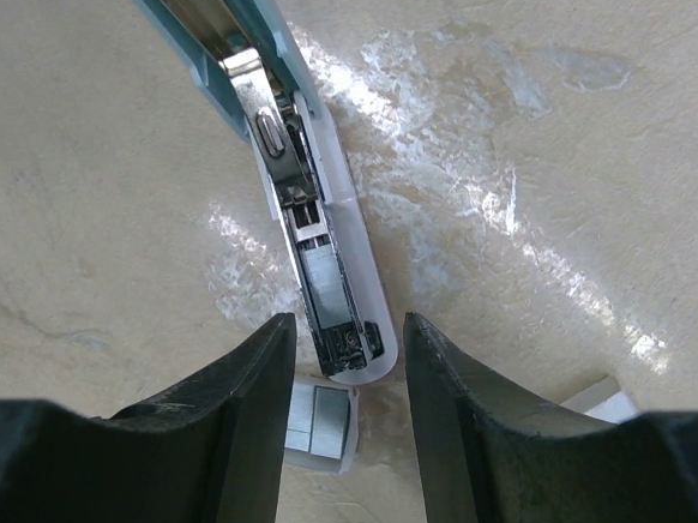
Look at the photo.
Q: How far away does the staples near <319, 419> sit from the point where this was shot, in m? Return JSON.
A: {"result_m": 0.175}
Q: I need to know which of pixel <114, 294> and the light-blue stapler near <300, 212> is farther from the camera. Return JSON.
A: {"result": "pixel <114, 294>"}
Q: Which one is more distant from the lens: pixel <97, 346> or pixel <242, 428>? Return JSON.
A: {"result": "pixel <97, 346>"}
